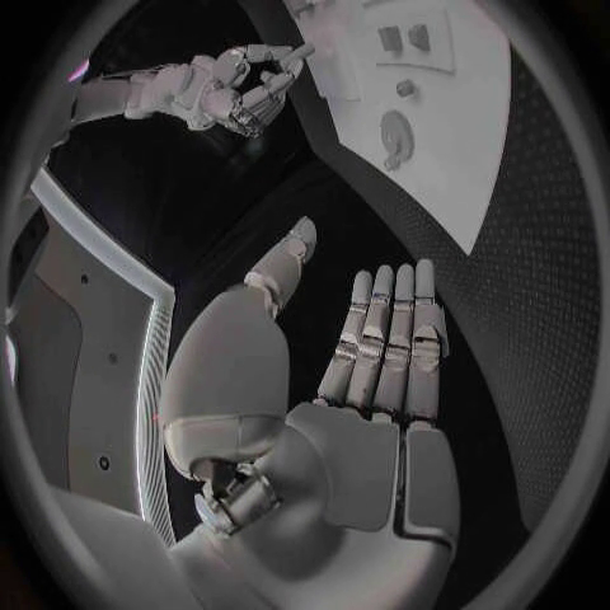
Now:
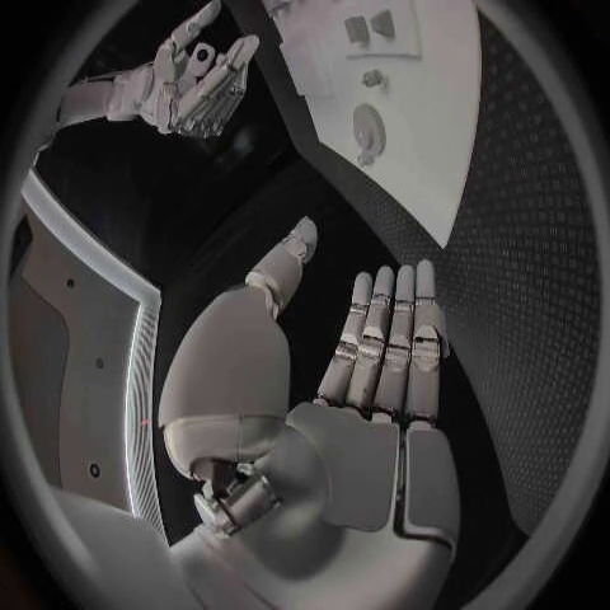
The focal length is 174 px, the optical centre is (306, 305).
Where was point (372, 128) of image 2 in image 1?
[401, 135]
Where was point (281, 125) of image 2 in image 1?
[295, 125]
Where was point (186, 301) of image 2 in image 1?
[200, 300]
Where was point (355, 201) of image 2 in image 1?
[376, 203]
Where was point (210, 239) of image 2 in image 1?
[224, 239]
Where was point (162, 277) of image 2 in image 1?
[176, 275]
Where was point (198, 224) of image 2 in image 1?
[213, 223]
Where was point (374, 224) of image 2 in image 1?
[395, 227]
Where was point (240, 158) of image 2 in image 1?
[254, 158]
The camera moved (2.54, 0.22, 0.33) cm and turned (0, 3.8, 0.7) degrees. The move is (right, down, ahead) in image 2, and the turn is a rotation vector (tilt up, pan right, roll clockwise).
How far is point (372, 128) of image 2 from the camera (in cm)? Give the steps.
Same point in image 1: (401, 135)
Lens distortion: too large to triangulate
Depth: about 16.7 cm
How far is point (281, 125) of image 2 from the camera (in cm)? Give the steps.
Same point in image 1: (295, 125)
Lens distortion: too large to triangulate
Depth: about 103.4 cm
